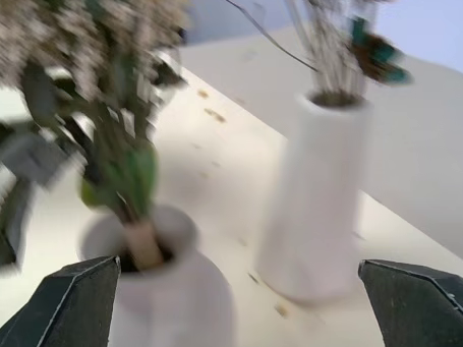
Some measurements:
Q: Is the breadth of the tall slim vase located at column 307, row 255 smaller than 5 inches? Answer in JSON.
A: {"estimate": true}
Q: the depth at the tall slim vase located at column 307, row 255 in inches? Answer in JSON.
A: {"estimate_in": 11.5}
